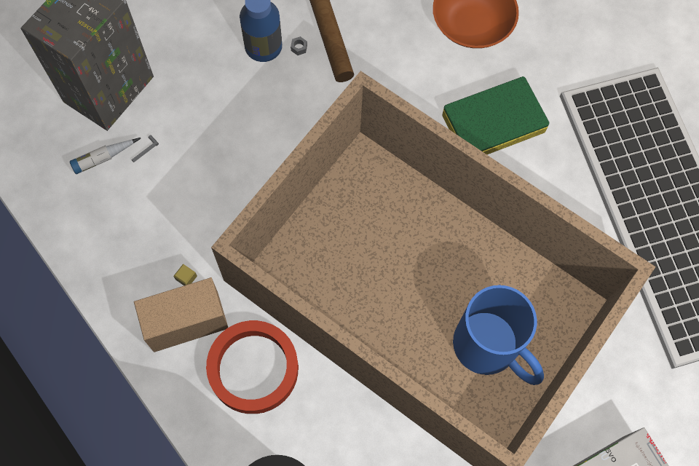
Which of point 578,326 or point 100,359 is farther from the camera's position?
point 100,359

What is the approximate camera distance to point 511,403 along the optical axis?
1.027m

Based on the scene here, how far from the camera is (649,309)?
1.061 m

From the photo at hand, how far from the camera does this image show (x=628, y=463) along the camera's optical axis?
3.077 ft

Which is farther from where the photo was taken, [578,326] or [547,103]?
[547,103]

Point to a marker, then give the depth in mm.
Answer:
(99, 156), 1103 mm

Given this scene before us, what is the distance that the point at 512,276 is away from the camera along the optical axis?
1.076 meters

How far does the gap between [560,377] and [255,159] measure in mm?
439

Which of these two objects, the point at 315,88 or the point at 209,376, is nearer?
the point at 209,376

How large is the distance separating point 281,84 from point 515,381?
1.512ft

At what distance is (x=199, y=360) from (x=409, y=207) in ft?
0.995

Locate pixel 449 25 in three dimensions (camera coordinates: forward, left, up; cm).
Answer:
(118.5, -12.8, 26.5)

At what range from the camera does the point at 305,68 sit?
3.830 feet

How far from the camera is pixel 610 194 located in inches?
43.35

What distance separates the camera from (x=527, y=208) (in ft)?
3.314

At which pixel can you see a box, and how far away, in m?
(180, 314), 0.994 m

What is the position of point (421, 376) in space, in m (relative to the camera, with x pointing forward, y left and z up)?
(1.035, -0.081, -0.160)

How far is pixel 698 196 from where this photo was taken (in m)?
1.099

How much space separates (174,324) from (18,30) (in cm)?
46.5
